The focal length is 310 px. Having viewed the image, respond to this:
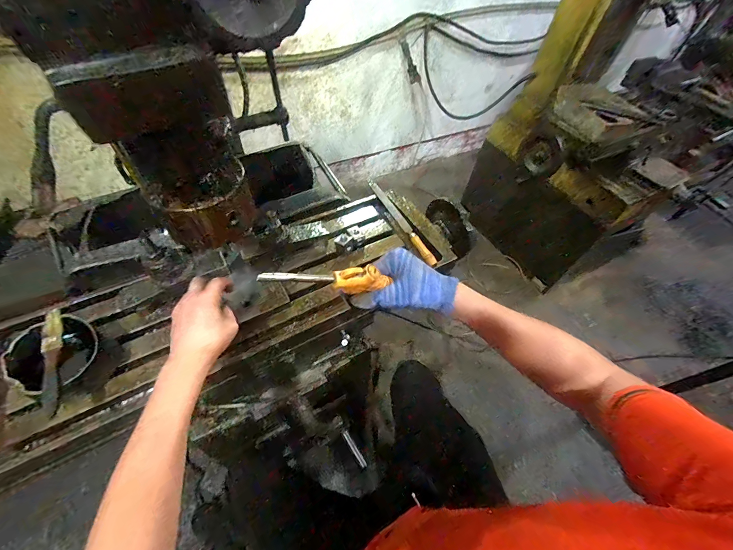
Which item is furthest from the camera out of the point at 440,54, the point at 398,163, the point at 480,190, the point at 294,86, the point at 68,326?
the point at 398,163

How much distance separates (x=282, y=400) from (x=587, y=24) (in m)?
1.56

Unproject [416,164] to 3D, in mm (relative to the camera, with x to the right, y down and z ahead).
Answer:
(377, -840, 2363)

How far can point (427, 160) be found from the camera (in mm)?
2372

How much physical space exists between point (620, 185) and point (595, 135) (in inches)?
13.99

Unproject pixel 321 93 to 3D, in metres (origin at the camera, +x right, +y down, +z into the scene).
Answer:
(-0.227, -0.917, 1.575)

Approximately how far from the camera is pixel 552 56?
122.8cm

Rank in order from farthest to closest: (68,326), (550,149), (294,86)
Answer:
(294,86) → (550,149) → (68,326)

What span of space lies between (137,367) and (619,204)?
1606mm

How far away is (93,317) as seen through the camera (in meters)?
0.46

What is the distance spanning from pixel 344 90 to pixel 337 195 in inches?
47.66

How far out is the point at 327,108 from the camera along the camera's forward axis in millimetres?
1642

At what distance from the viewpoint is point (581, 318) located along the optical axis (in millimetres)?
1653

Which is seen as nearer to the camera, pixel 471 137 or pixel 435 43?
pixel 435 43

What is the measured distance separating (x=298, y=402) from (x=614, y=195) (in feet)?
4.49

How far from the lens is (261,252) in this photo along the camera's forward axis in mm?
560

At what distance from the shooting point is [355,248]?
1.984 feet

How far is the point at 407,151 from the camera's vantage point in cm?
213.2

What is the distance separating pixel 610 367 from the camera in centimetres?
34.8

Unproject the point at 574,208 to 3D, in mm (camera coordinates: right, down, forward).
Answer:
(929, -295, 1391)

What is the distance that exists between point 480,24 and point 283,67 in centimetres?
132.5

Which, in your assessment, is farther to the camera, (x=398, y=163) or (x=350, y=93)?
(x=398, y=163)
